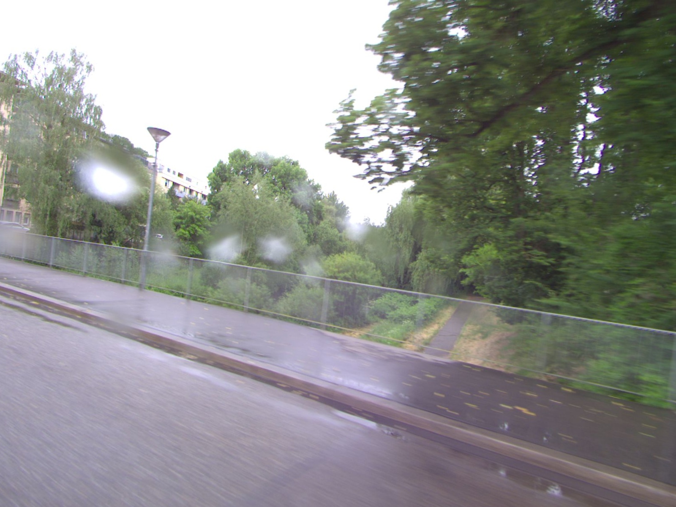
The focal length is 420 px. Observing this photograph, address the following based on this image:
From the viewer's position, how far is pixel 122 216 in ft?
156

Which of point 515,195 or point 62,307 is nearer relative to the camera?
point 62,307

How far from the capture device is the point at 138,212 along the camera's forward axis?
49075 mm

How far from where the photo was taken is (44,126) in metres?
39.0

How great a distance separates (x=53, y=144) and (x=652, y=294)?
44.1 m

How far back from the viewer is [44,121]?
127ft

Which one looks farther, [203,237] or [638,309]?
[203,237]

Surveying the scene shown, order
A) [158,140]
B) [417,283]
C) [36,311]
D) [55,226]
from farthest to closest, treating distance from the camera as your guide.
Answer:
[417,283] > [55,226] > [158,140] > [36,311]

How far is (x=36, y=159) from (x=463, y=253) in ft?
121

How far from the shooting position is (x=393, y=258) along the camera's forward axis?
180ft

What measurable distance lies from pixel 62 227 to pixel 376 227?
3526 cm

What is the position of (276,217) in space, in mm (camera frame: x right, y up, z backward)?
(-7251, 4101, -49092)

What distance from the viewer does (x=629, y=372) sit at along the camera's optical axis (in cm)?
691

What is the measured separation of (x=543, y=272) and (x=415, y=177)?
61.1 ft

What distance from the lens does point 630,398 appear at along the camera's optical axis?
6840mm

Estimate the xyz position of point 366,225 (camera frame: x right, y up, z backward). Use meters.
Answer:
(3.72, 3.52, -55.56)

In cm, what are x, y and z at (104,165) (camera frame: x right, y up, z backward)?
(-2449, 886, -4343)

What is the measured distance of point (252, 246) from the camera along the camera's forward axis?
4887cm

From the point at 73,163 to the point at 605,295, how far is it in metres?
42.2

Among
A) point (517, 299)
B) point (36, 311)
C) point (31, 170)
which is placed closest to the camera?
point (36, 311)

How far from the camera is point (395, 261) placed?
54.6 m

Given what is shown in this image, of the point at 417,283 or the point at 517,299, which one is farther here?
the point at 417,283

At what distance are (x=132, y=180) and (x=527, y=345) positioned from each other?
49033 mm
